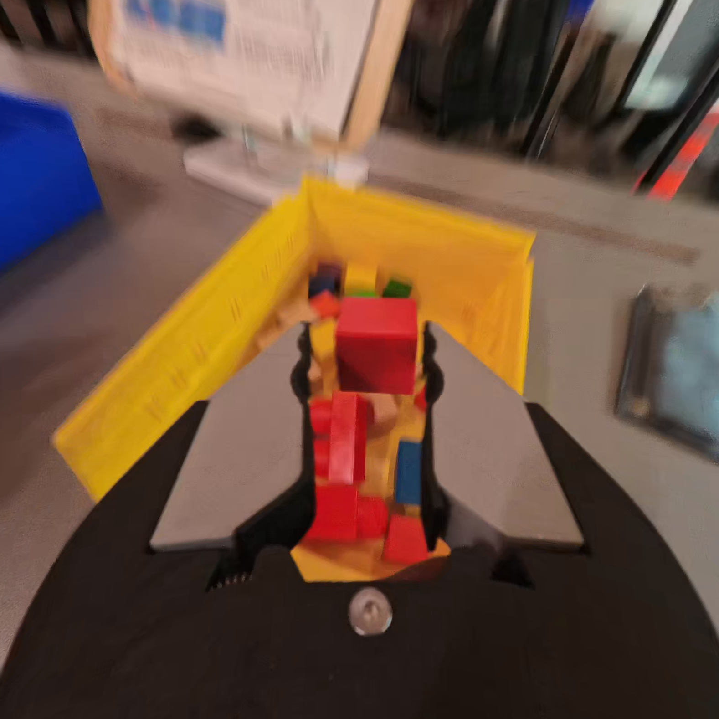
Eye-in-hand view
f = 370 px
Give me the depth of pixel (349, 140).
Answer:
About 0.358 m.
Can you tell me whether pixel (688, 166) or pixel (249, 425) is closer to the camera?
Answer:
That would be pixel (249, 425).
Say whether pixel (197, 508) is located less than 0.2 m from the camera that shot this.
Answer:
Yes
